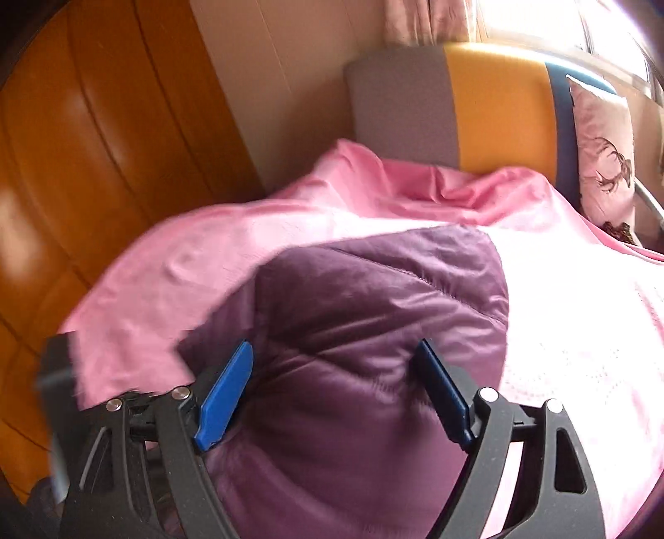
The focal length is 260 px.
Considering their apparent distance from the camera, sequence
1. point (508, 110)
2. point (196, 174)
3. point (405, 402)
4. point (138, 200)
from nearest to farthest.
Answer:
point (405, 402)
point (508, 110)
point (138, 200)
point (196, 174)

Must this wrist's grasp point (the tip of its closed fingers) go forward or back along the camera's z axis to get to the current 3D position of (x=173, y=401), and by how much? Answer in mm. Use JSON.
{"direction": "back", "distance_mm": 66}

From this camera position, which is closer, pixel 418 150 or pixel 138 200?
pixel 418 150

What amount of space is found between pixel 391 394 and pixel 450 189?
26.27 inches

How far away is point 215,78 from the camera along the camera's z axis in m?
0.943

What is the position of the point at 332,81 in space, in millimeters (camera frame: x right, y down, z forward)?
(0, -658, 667)

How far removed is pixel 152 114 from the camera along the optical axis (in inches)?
29.93

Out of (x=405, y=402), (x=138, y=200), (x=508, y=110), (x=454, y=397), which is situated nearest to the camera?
(x=454, y=397)

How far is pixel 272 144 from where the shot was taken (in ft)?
3.734

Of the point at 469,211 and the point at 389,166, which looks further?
the point at 389,166

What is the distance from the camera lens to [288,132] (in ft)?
3.449

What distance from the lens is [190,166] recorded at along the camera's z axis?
3.379 feet

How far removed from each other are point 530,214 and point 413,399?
0.638 m

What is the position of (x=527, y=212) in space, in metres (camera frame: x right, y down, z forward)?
(0.495, -0.165, 0.492)

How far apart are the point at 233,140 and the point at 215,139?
10.8cm

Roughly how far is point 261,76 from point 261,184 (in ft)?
2.056

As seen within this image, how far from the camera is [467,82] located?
48.5 cm

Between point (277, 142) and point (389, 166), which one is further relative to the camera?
point (277, 142)

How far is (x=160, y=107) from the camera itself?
77.6cm

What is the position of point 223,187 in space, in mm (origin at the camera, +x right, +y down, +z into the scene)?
(-583, -486, 1217)

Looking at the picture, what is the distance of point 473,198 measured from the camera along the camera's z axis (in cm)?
58.6

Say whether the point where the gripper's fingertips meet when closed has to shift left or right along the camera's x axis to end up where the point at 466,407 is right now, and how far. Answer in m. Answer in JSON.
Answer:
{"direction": "right", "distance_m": 0.045}

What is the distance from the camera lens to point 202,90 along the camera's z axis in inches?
35.86

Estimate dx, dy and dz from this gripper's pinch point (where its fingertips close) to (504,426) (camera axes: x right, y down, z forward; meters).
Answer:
(0.050, 0.008, -0.076)

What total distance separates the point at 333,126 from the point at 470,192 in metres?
0.540

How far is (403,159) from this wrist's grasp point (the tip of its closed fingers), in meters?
0.737

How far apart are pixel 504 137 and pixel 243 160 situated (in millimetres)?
1257
